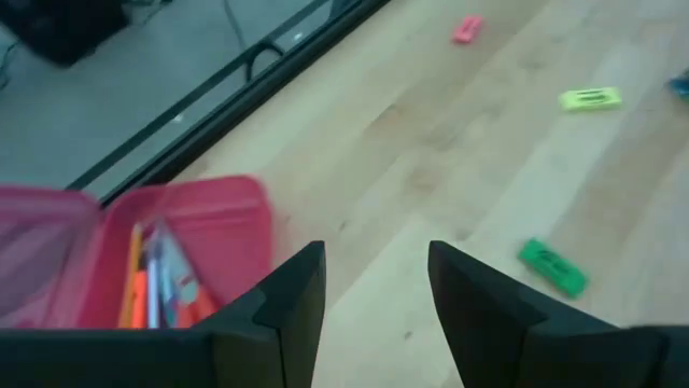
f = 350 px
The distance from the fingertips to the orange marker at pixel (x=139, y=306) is 24 cm.
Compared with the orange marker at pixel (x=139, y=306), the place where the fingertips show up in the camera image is higher.
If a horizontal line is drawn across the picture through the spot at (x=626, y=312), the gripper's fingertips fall above it.
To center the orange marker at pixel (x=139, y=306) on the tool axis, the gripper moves 17 cm left and 12 cm down.
